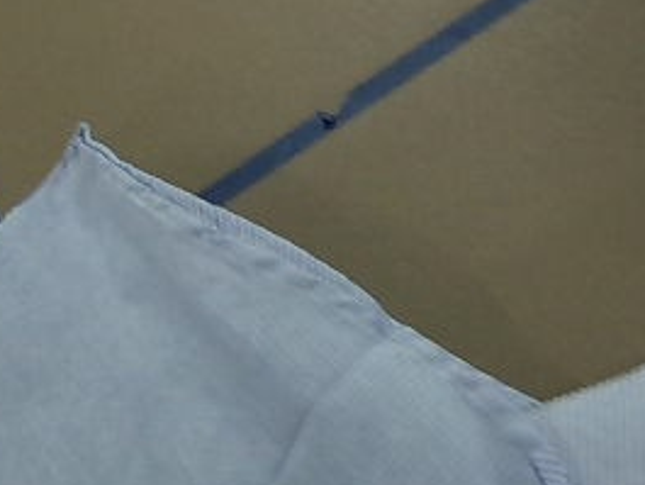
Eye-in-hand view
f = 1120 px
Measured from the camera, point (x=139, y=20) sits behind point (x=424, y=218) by 61 mm.
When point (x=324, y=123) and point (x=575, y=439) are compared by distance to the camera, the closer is point (x=575, y=439).
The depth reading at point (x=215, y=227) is 383 mm.
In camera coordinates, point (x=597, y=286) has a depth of 355 mm.
